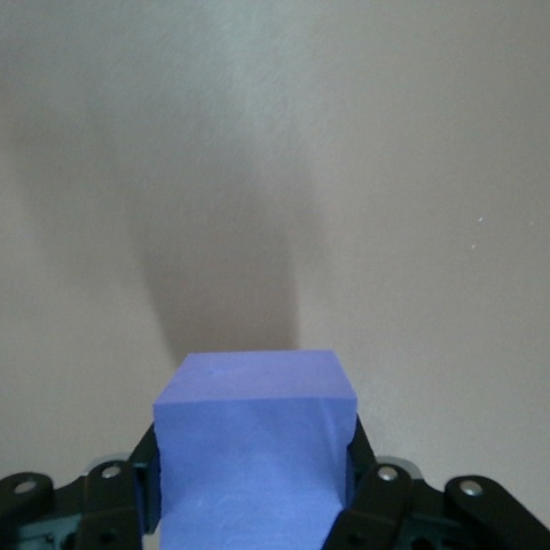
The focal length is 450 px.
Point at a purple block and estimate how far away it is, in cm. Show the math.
Location: (256, 424)
Edge pixels: (159, 450), (345, 450)
Size in the image = 345 - 159 = 186 px
Real size ≈ 5.6 cm
Distance from the camera = focal length × real size / size in the image = 450 × 5.6 / 186 = 13.5 cm
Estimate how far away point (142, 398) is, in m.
0.238
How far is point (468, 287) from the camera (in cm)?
24.0
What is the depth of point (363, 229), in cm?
23.5
